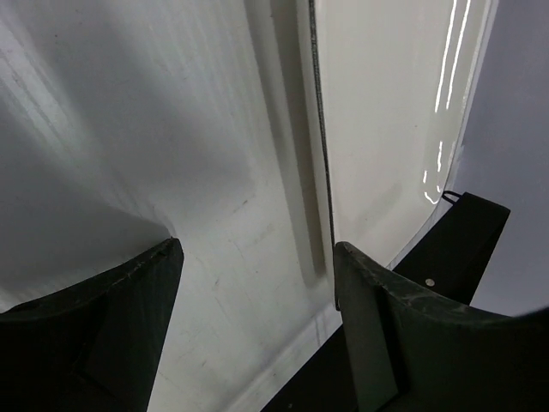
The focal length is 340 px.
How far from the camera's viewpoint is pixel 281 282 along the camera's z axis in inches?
9.38

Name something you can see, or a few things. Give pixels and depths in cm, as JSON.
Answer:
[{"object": "plate", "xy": [386, 103], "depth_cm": 22.9}]

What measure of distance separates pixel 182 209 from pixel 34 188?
0.057 metres

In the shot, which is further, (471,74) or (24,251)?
(471,74)

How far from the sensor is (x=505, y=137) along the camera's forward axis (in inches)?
15.11

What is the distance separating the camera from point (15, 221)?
105 millimetres

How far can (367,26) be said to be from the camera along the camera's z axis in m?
0.180

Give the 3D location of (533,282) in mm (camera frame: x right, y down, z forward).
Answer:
(377, 104, 473)

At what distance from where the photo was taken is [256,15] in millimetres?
131

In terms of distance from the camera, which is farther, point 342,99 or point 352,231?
point 352,231

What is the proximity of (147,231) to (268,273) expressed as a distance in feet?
0.329

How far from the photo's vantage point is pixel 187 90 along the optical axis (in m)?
0.126

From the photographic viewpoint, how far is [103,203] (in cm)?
12.2

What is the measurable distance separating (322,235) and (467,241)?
200 mm

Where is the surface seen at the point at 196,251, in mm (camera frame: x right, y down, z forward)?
(-35, 21, 166)

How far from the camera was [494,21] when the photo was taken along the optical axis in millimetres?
318

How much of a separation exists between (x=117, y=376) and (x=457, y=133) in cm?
38.4

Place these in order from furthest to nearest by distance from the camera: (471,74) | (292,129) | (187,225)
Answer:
(471,74)
(292,129)
(187,225)
